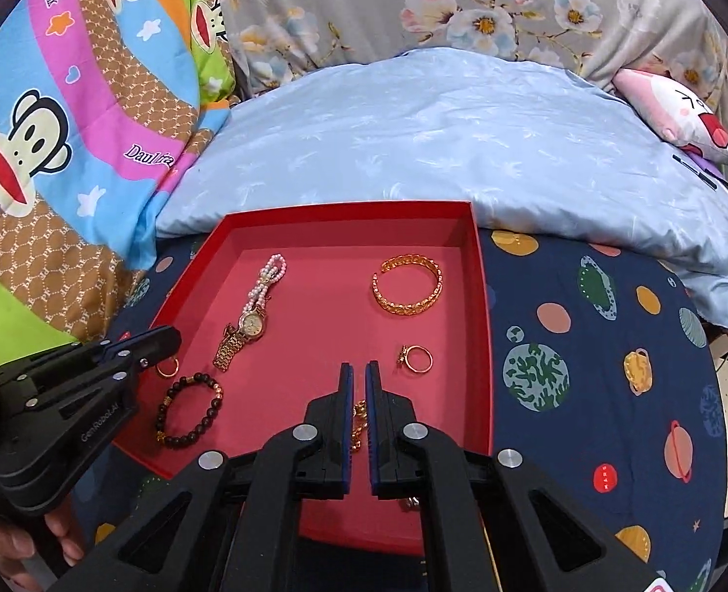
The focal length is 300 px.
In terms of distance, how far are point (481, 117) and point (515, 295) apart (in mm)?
354

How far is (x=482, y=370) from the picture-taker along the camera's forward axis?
0.153 meters

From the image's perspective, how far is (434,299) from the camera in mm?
230

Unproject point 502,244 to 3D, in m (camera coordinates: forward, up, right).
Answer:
(0.260, 0.049, 0.130)

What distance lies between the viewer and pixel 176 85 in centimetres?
45.3

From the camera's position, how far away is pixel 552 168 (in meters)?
0.290

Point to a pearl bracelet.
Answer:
(266,283)

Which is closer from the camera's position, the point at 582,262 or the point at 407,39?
the point at 582,262

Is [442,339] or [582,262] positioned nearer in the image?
[442,339]

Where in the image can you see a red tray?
(481,322)

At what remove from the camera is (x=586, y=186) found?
0.861 ft

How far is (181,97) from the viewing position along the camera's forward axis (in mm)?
463

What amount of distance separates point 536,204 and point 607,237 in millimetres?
93

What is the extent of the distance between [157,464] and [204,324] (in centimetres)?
13.6

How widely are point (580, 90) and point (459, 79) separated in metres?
0.400

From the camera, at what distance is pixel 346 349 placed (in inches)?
8.58

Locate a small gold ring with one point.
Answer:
(167, 367)

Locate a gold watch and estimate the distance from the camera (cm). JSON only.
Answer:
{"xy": [249, 329], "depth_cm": 22.9}

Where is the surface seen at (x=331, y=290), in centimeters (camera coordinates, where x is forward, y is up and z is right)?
(25.8, 0.5, -2.7)

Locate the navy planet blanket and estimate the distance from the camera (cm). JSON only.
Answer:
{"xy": [579, 361], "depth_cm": 17.7}

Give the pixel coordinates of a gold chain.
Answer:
(359, 425)

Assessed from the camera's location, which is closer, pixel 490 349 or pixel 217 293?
pixel 490 349

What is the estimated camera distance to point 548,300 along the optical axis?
21.6 centimetres
